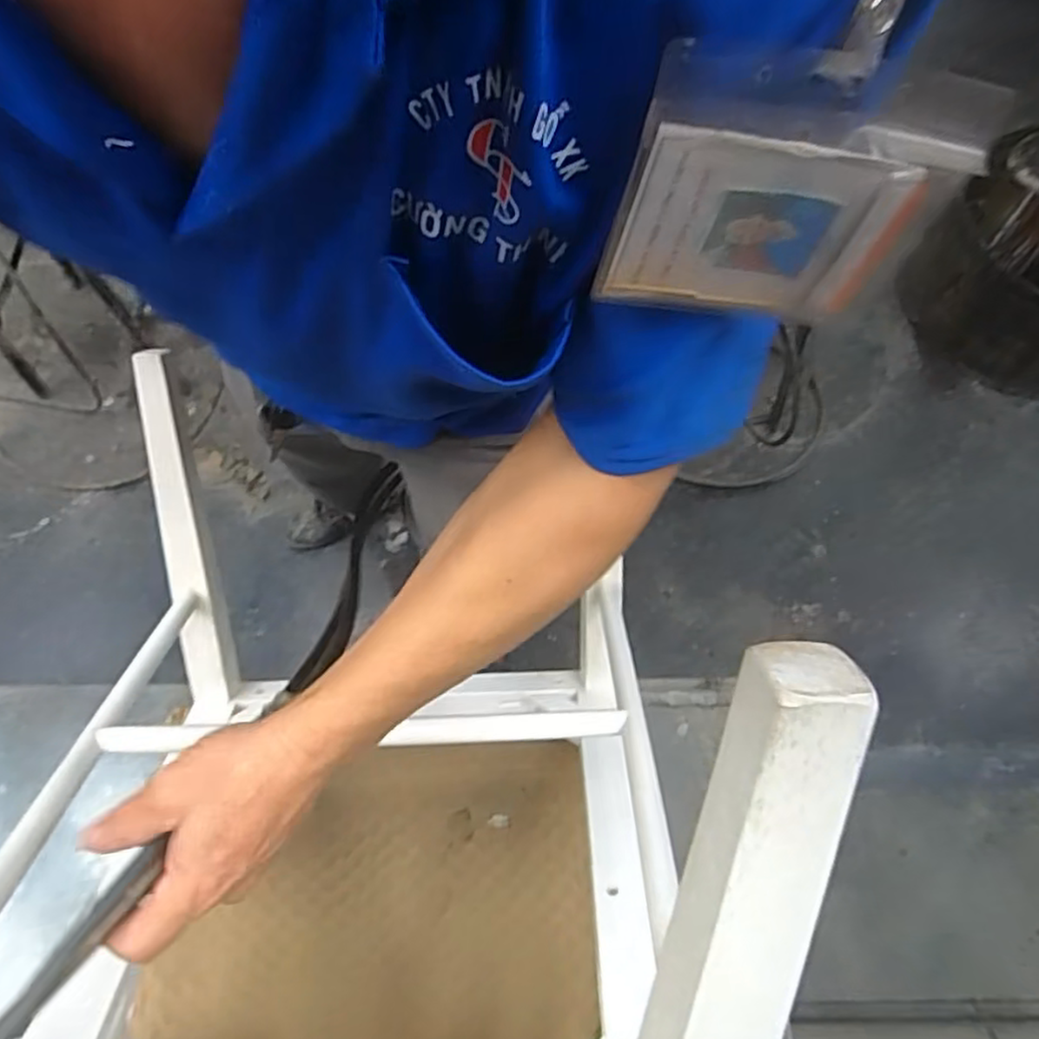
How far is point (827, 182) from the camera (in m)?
0.207
